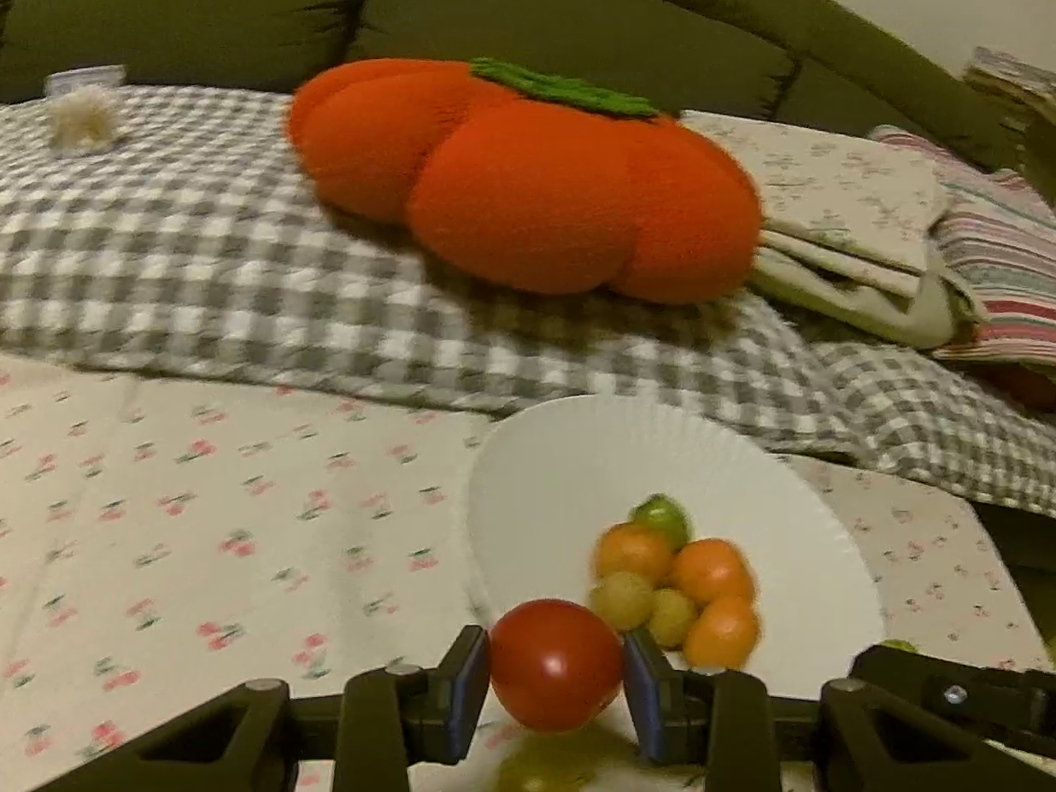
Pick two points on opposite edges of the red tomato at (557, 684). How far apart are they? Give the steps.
True size ~ 3.4 cm
Opposite edges: (554, 599), (560, 732)
Size in pixels = sqrt((560 - 554)**2 + (732 - 599)**2) = 133 px
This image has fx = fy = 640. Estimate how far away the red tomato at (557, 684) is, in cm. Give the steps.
Depth = focal length * true size / size in pixels = 640 * 3.4 / 133 = 16.4 cm
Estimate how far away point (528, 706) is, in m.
0.153
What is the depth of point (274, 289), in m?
0.323
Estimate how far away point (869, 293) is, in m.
0.540
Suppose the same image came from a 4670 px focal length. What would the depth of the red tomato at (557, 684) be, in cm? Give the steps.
Depth = focal length * true size / size in pixels = 4670 * 3.4 / 133 = 119.4 cm
